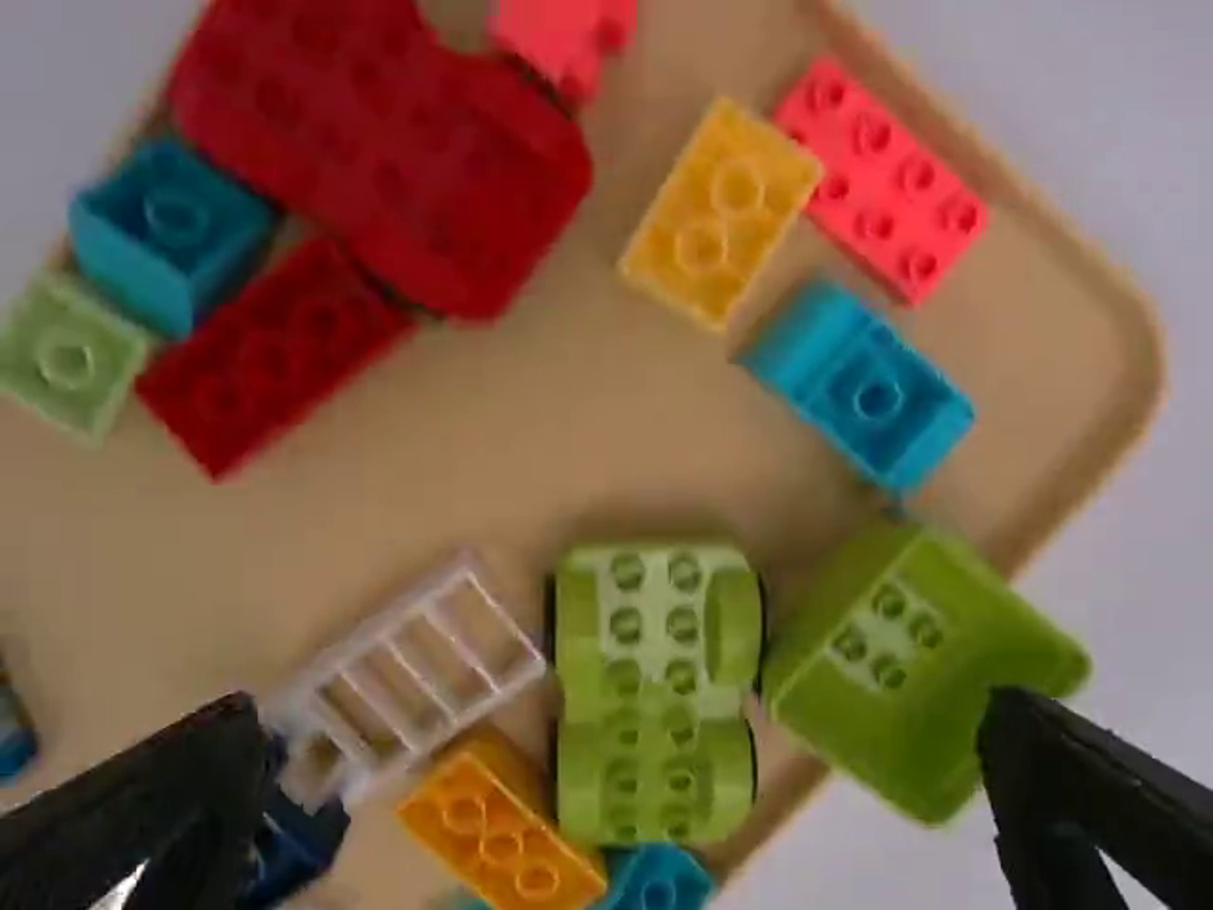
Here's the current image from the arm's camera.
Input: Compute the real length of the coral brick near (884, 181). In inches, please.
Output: Looks like 2.6 inches.
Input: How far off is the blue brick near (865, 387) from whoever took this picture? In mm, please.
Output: 198 millimetres.
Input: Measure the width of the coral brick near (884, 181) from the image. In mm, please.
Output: Probably around 34 millimetres.
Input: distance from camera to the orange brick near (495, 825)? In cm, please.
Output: 21.9 centimetres, roughly.
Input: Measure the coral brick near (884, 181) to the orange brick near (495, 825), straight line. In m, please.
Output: 0.214 metres or so.
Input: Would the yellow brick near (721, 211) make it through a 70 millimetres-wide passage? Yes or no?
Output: yes
